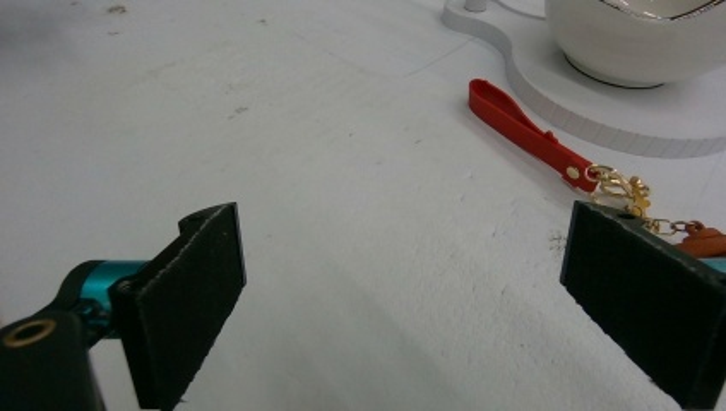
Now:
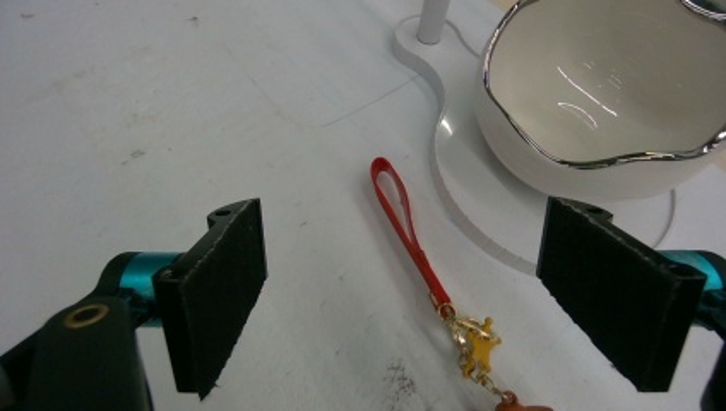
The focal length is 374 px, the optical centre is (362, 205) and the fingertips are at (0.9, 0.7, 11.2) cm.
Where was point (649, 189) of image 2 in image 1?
out of view
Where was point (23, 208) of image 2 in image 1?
[143, 158]
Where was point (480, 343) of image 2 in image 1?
[638, 193]
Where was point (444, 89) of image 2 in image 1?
[507, 36]
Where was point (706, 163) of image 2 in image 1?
out of view
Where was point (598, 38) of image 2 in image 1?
out of view
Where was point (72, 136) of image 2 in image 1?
[176, 104]
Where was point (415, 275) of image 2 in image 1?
[540, 166]
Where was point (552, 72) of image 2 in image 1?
out of view
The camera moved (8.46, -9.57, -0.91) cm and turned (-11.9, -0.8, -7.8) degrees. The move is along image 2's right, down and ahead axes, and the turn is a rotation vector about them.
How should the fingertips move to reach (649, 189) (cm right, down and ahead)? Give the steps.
Match in image 1: out of view, so can't triangulate
Estimated depth ≈ 18.6 cm
Right of the camera ≈ 14.5 cm
Down from the camera ≈ -0.8 cm
Offset = (right, down, depth) − fingertips = (14.5, -0.8, 18.6) − (0.9, 0.7, 11.2) = (13.6, -1.5, 7.4) cm
Between the fingers? no
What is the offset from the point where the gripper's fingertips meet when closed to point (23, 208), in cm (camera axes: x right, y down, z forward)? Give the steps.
Match in image 1: (143, 158)
Lens distortion: small
Corrected for the turn = (143, 158) rotated by (11.9, 0.8, 7.8) degrees = (152, 45)
Disparity in y = 45 − 208 = -163 px
Pixels from centre = 45 − 205 = -160 px
Depth = (focal length × move down − pixels from centre × move ahead) / disparity = (374 × (-9.57) − (-160) × (-0.91)) / (-163) = (-3579.18 − 145.6) / (-163) = -3724.78 / (-163) = 22.9 cm
Right of the camera ≈ -21.0 cm
Down from the camera ≈ 0.2 cm
Offset = (right, down, depth) − fingertips = (-21.0, 0.2, 22.9) − (0.9, 0.7, 11.2) = (-21.9, -0.5, 11.7) cm
Between the fingers? no
